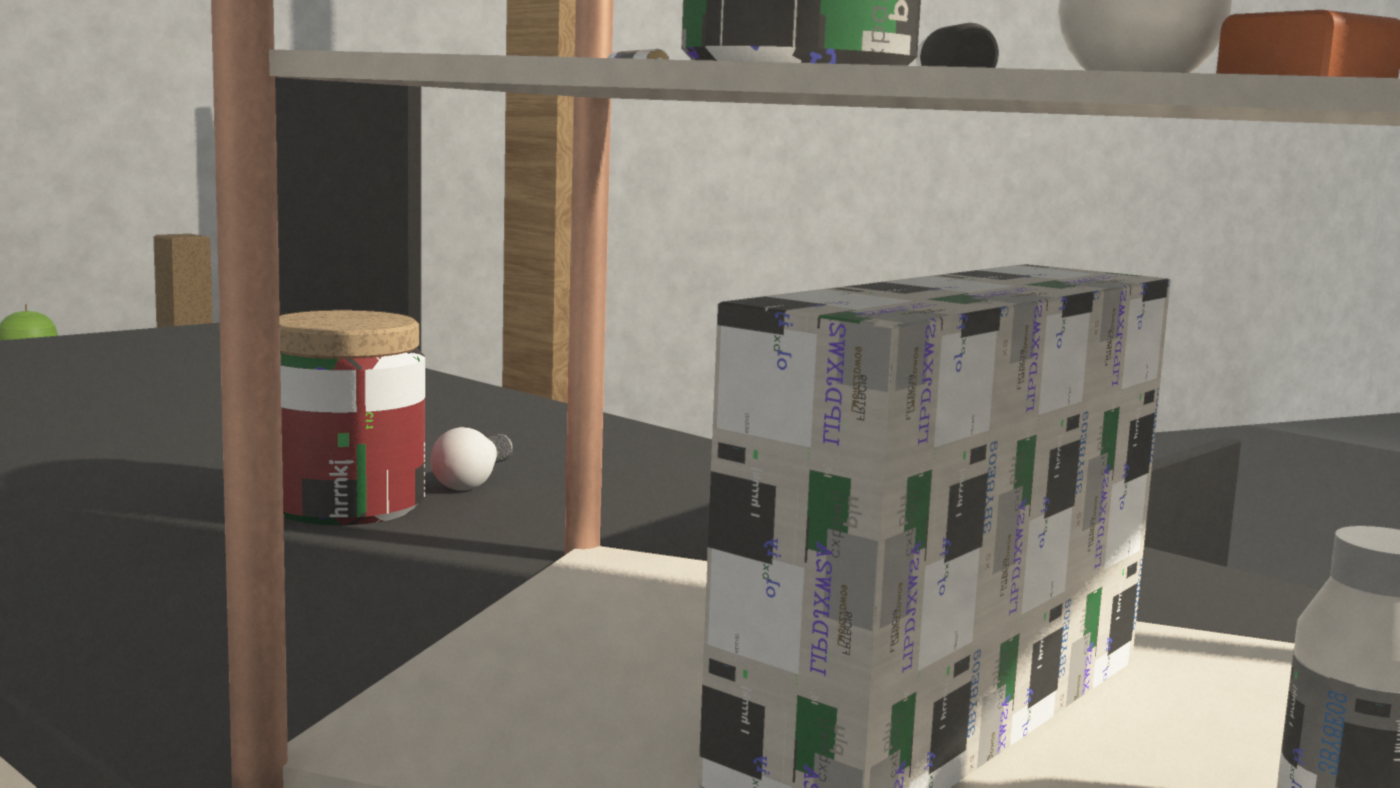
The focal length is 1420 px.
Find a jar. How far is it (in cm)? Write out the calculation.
Position in the image: (351, 416)
Opposite edges: (352, 311), (352, 524)
Size in pixels = 524 − 311 = 213 px
Actual size ≈ 11.6 cm
Depth = focal length × actual size / size in pixels = 1420 × 11.6 / 213 = 77.3 cm
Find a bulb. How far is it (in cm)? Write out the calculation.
Position in the image: (467, 457)
Opposite edges: (439, 480), (485, 437)
Size in pixels = √((485 − 439)² + (480 − 437)²) = 63 px
Actual size ≈ 3.6 cm
Depth = focal length × actual size / size in pixels = 1420 × 3.6 / 63 = 81.1 cm
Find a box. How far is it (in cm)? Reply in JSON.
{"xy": [922, 519], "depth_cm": 42.3}
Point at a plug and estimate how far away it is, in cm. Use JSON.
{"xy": [959, 47], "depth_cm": 50.6}
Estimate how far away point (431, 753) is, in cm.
47.8
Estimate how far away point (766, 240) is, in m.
3.996
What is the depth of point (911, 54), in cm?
43.2
